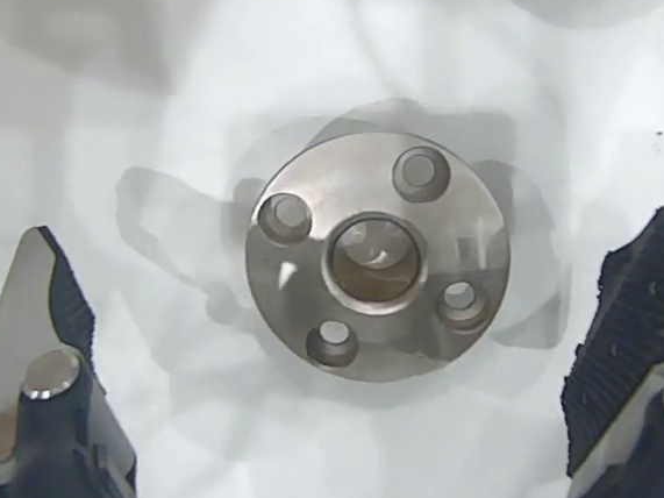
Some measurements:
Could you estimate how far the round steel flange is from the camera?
11.5 centimeters
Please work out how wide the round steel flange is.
5.2 centimeters
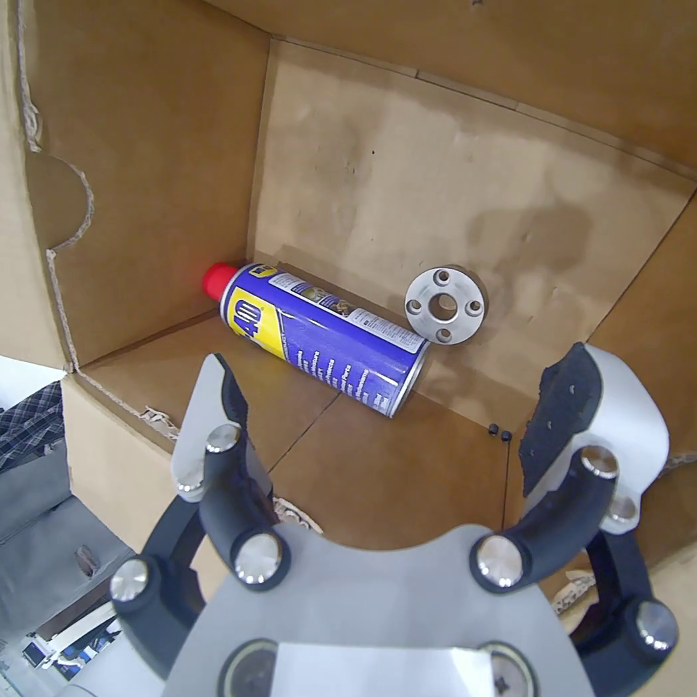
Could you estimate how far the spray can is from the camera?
22.5 centimeters
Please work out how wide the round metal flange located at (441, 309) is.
5.8 centimeters
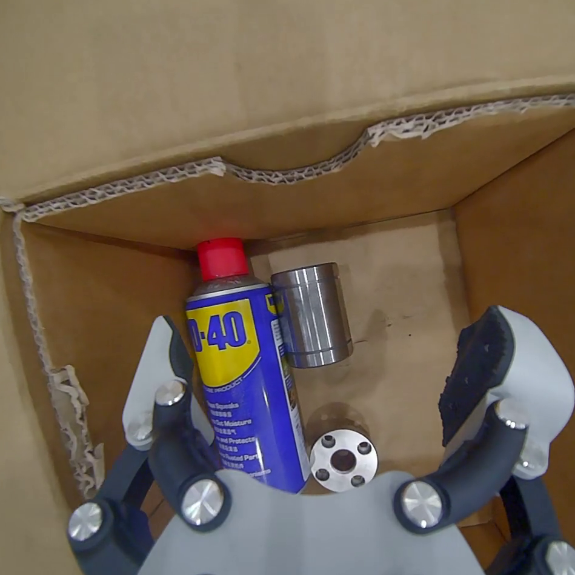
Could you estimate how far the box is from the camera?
9.1 centimeters
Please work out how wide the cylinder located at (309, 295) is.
4.6 centimeters
